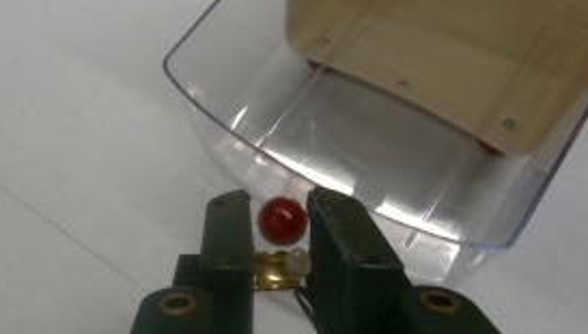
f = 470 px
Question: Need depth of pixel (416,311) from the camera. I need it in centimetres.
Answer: It's about 7.1 cm away.

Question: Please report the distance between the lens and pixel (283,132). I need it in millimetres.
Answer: About 228 mm from the camera.

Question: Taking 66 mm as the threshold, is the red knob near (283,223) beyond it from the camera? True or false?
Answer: True

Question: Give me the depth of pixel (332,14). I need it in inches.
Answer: 9.6 in, roughly.

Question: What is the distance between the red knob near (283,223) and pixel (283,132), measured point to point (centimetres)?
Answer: My estimate is 8.4 cm.

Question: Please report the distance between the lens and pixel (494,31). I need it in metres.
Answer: Looks like 0.240 m.

